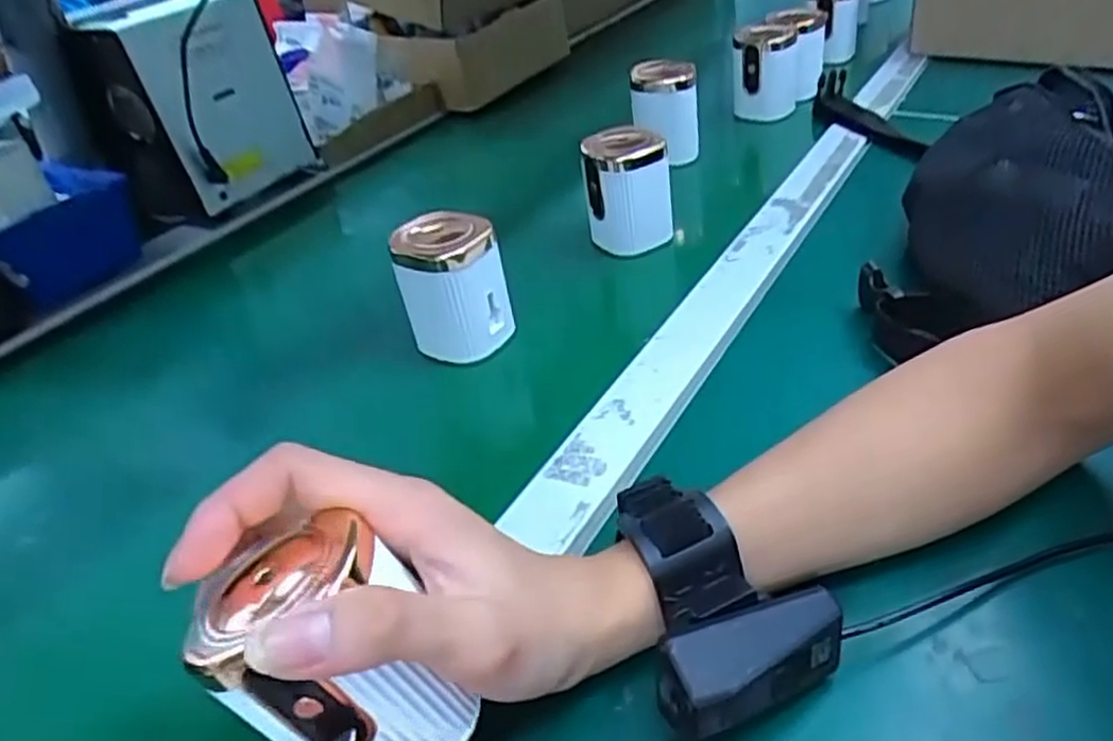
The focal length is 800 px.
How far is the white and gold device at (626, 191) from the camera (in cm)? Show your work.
Endpoints: (619, 126), (635, 256)
Actual span ≈ 9.4 cm
Apparent span = √((635 - 619)² + (256 - 126)²) = 131 px
Depth = focal length × actual span / apparent span = 800 × 9.4 / 131 = 57.4 cm
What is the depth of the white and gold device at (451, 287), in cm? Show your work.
Endpoints: (433, 210), (471, 364)
Actual span ≈ 9.5 cm
Apparent span = √((471 - 433)² + (364 - 210)²) = 159 px
Depth = focal length × actual span / apparent span = 800 × 9.5 / 159 = 47.8 cm
